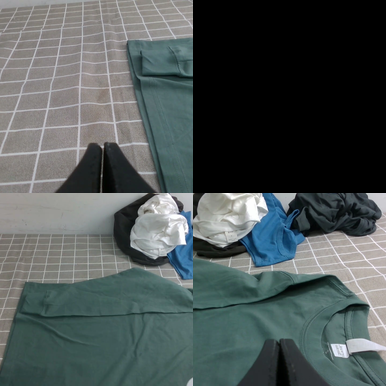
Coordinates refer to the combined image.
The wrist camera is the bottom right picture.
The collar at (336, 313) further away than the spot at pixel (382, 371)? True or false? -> True
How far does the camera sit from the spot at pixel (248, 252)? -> Approximately 0.571 m
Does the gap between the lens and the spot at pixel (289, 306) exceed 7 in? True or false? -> True
